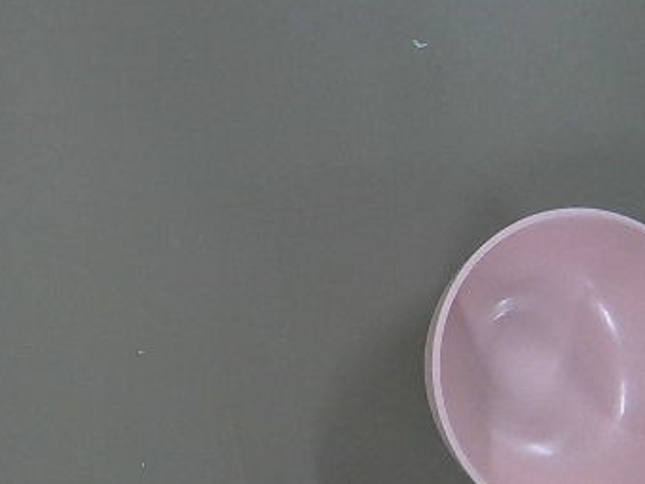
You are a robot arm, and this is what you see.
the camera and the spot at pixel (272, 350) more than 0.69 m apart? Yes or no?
No.
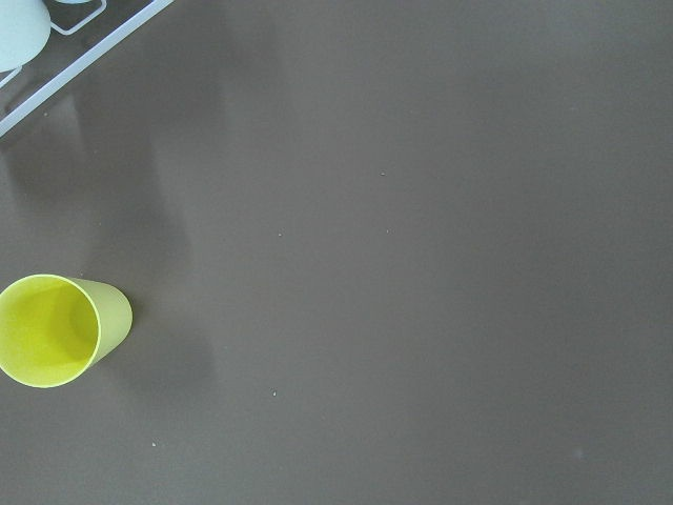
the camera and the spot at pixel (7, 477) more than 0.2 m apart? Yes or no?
Yes.
